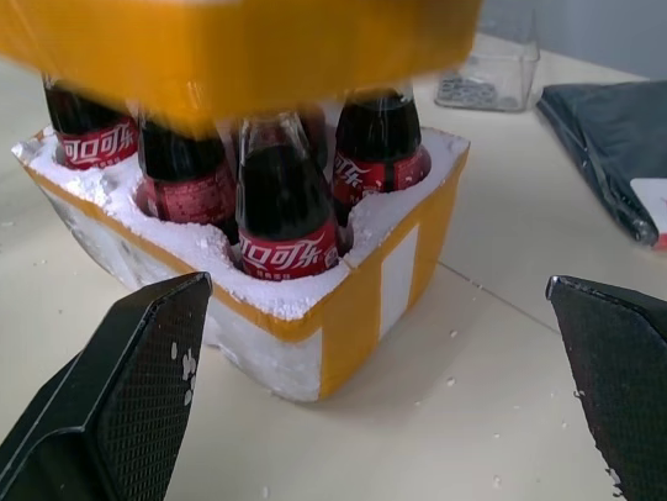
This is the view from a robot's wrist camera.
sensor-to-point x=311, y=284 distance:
23 cm.
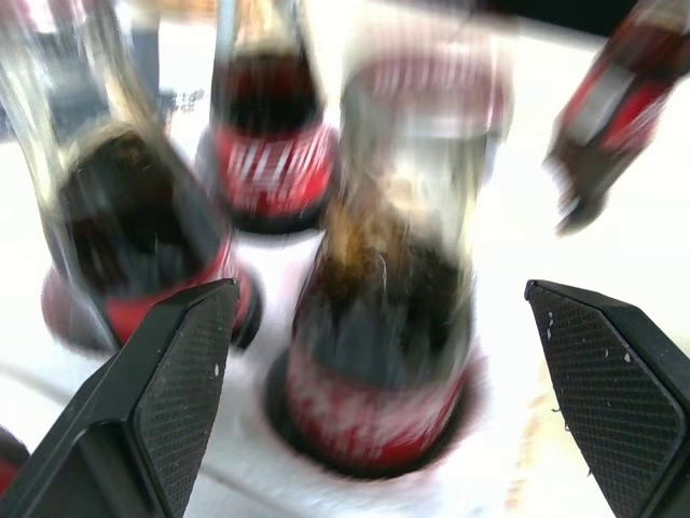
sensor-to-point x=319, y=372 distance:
11 cm.
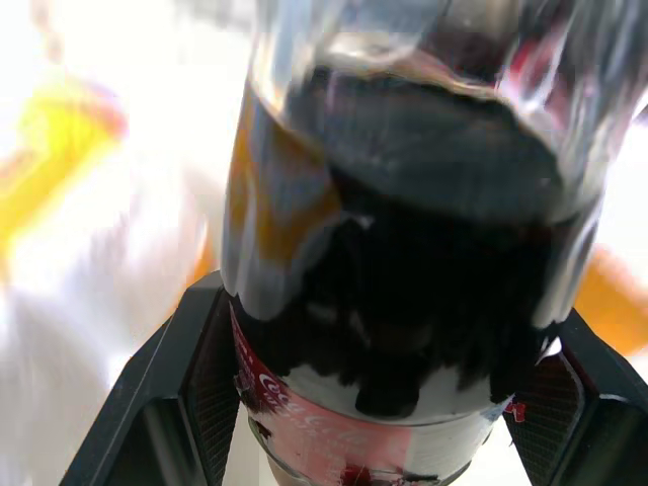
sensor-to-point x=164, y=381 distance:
6 cm.
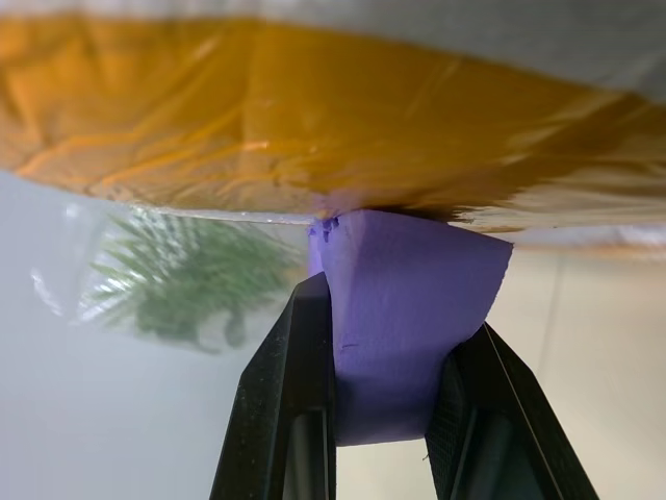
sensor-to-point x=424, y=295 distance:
6 cm.
